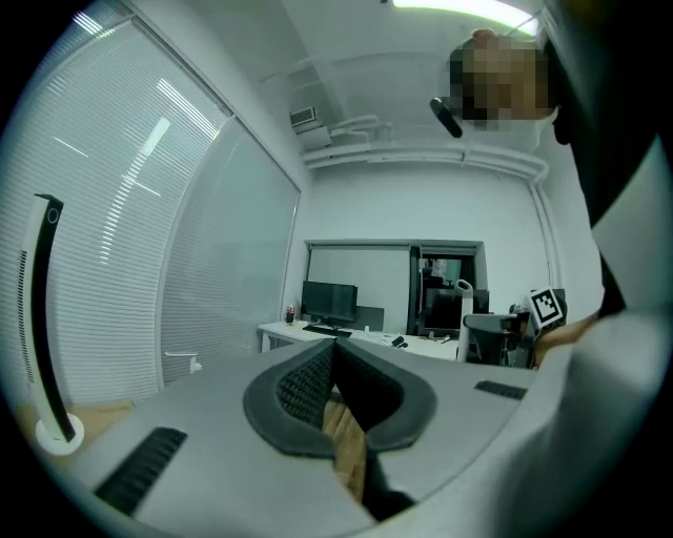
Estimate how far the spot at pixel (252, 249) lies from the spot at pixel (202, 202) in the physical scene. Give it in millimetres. 547mm
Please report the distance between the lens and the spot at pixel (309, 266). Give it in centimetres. 206.2cm
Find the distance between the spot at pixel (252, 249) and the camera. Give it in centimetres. 124.5cm
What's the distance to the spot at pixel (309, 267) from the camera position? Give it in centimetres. 205.7cm
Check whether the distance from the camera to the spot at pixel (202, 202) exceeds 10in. yes
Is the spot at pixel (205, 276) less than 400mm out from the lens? no
